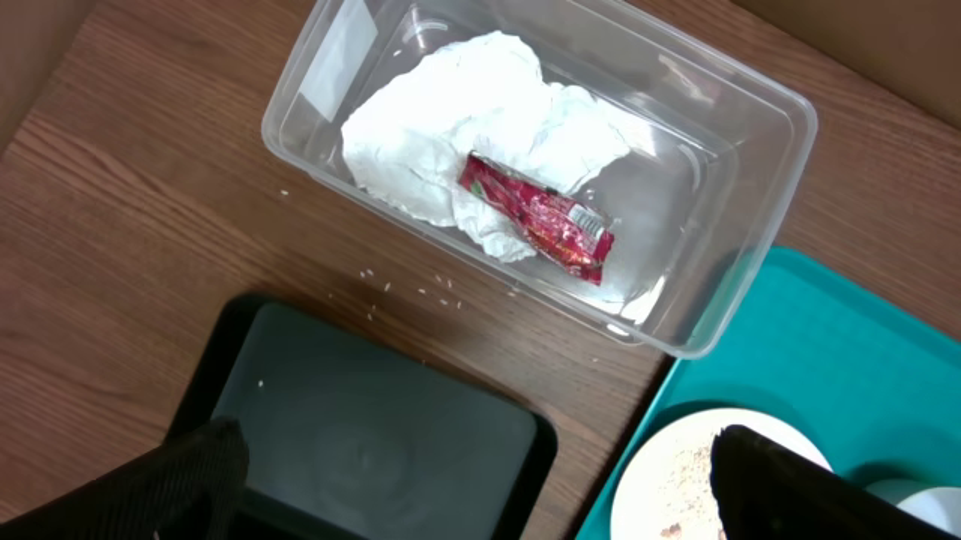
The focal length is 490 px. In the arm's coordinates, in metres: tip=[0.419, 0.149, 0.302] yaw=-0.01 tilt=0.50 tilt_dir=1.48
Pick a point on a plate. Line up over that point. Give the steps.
Plate: pixel (655, 480)
Where the gripper would land: (465, 329)
Offset right in the image ≈ 0.155 m
Offset up in the image ≈ -0.120 m
Image right, in the arm's axes = (cos(yaw), sin(yaw)) = (cos(-0.01), sin(-0.01)) = (1.000, -0.010)
Image up, in the arm's axes = (-sin(yaw), cos(yaw)) = (0.010, 1.000)
Move = offset right × image right + offset up × image up = 0.155 × (1.000, -0.010) + (-0.120) × (0.010, 1.000) = (0.154, -0.122) m
New position = tip + move = (0.419, 0.149) + (0.154, -0.122) = (0.573, 0.027) m
Length of the move = √(0.154² + (-0.122)²) = 0.196 m
Already lined up (within 0.02 m)? 0.196 ≥ 0.02, so no
